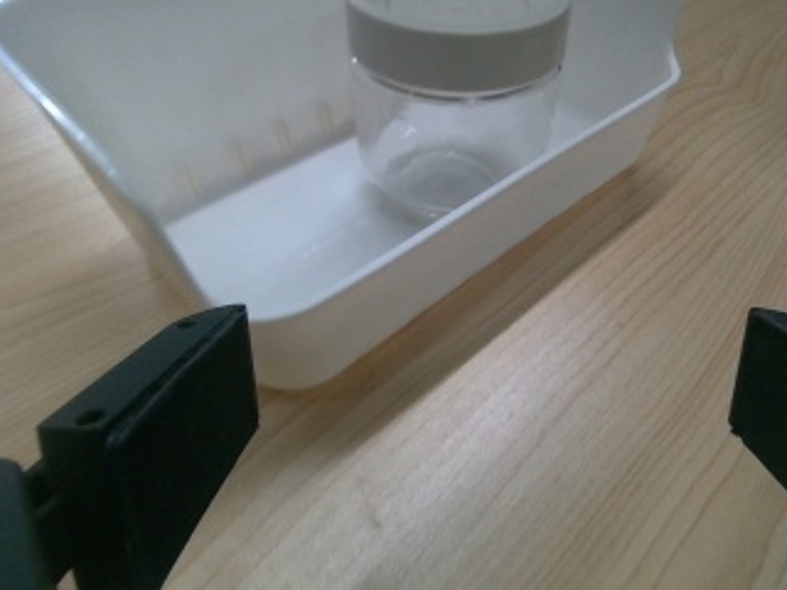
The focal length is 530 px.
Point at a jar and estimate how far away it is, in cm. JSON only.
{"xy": [456, 57], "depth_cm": 16.3}
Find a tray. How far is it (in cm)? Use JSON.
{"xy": [188, 92], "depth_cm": 22.0}
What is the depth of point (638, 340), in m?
0.197
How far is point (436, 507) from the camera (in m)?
0.155
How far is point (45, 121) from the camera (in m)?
0.291
